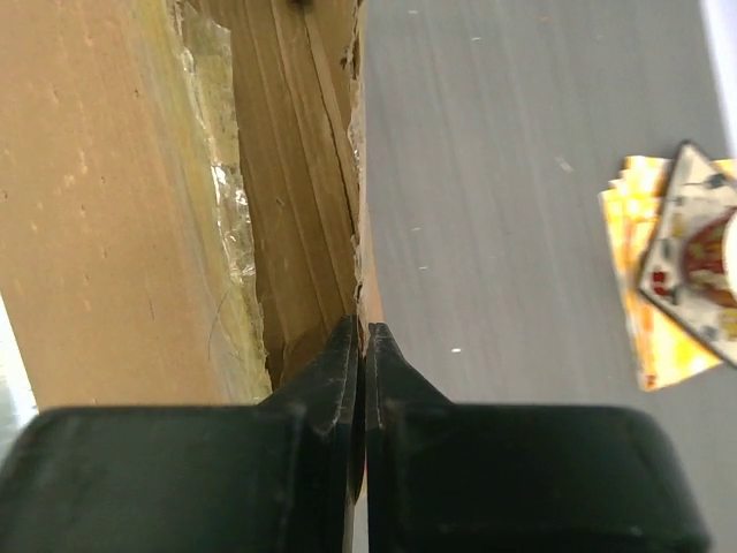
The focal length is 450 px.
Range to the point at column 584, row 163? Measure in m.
Approximately 0.496 metres.
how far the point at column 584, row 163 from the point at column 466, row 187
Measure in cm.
It comes to 16.7 centimetres.
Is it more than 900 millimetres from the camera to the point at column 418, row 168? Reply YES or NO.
NO
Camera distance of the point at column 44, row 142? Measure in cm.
The camera is 14.2 centimetres from the point at column 44, row 142.
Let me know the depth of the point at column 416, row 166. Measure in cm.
About 40.5 centimetres from the camera.
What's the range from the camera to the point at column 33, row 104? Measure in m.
Estimated at 0.139 metres.
